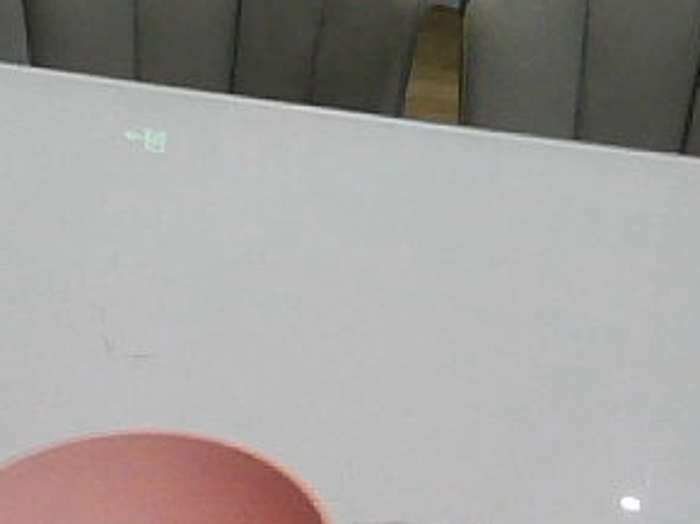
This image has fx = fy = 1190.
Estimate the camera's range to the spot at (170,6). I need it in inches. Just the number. 53.0
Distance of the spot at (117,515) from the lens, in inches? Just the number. 16.6
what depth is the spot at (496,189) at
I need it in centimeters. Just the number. 79.3
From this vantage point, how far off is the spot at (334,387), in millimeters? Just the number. 573
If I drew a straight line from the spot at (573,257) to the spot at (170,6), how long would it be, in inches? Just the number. 30.5
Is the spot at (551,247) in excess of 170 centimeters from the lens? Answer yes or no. no
